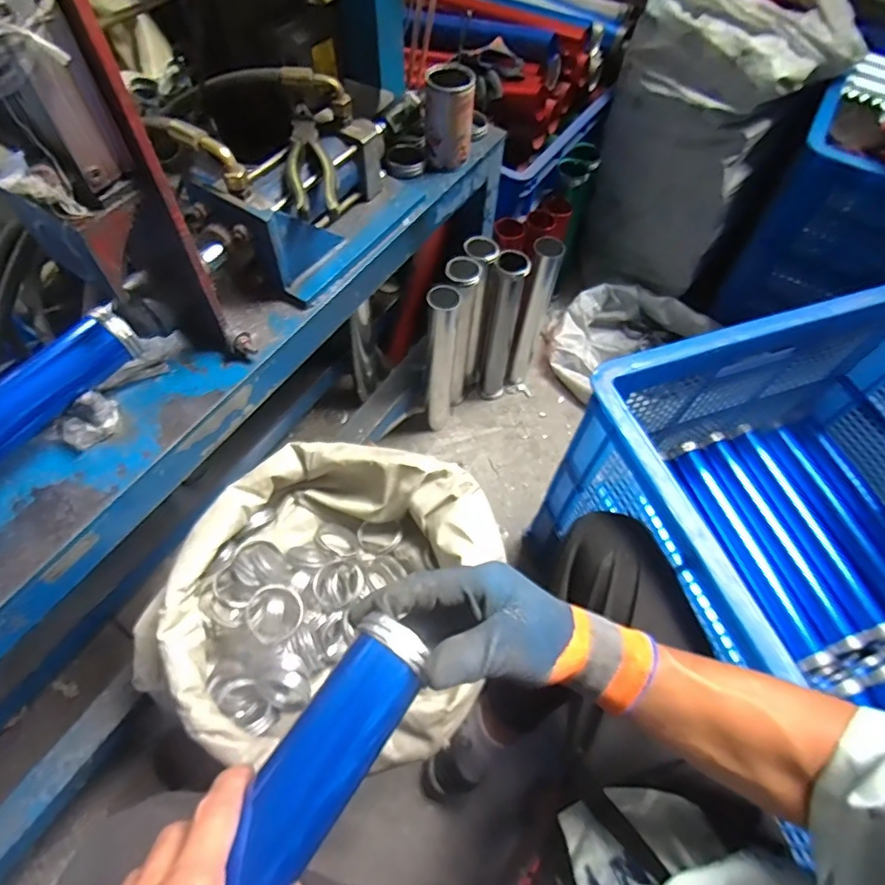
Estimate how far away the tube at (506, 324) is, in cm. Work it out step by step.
Edges: (515, 250), (483, 397)
Real size across the line of sight ≈ 30.0 cm
Size in pixels = √((515 − 483)² + (397 − 250)²) = 150 px
Focal length ≈ 540 px
Depth = focal length × real size / size in pixels = 540 × 30.0 / 150 = 108.0 cm
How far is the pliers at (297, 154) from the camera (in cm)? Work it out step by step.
Edges: (300, 104), (329, 220)
Real size across the line of sight ≈ 13.8 cm
Size in pixels = √((329 − 300)² + (220 − 104)²) = 120 px
Depth = focal length × real size / size in pixels = 540 × 13.8 / 120 = 62.1 cm
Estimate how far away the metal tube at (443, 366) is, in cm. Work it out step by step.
Edges: (443, 284), (442, 428)
Real size across the line of sight ≈ 27.5 cm
Size in pixels = √((443 − 442)² + (428 − 284)²) = 144 px
Depth = focal length × real size / size in pixels = 540 × 27.5 / 144 = 103.1 cm
